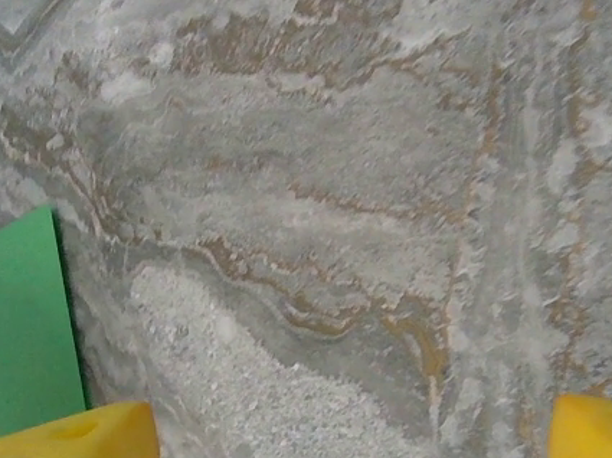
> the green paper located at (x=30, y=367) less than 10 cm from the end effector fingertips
No
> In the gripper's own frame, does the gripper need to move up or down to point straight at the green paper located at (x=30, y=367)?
Down
